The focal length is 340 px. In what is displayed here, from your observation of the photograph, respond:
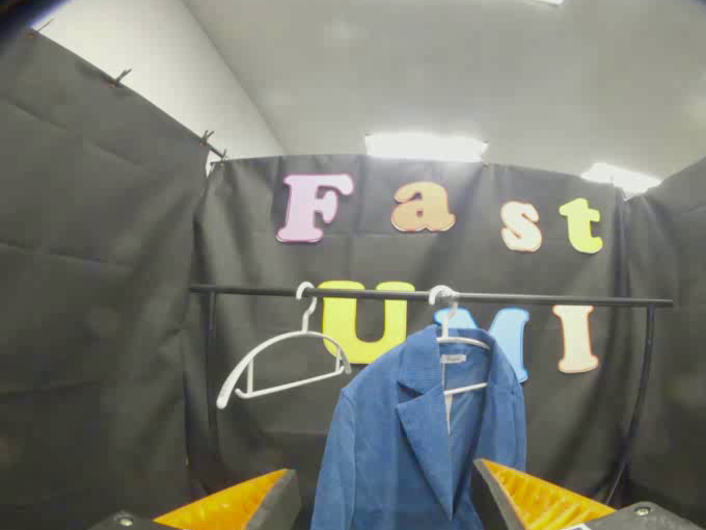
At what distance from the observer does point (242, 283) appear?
4.066 ft

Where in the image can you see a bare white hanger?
[283, 364]

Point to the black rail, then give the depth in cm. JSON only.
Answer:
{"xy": [434, 294], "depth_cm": 55.8}

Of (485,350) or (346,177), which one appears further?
(346,177)

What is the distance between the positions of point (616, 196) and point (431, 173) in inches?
31.67

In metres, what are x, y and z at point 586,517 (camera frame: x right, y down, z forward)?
(0.077, 0.093, 0.057)

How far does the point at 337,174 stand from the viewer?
4.439ft

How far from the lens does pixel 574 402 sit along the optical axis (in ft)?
3.021

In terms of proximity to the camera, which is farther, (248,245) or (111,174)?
(248,245)

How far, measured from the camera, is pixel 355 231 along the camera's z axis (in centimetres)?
126.9

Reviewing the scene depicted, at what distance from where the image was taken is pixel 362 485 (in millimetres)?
409

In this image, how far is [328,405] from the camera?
102.2 centimetres

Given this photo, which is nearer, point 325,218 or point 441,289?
point 441,289

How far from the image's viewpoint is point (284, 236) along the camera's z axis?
1.294 metres

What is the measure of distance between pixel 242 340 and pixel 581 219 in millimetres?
1409

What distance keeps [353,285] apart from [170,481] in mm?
1114

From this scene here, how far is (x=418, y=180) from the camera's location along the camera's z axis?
4.255 ft

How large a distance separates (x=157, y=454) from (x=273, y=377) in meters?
0.572

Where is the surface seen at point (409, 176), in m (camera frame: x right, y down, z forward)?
(0.224, -0.417, 1.304)
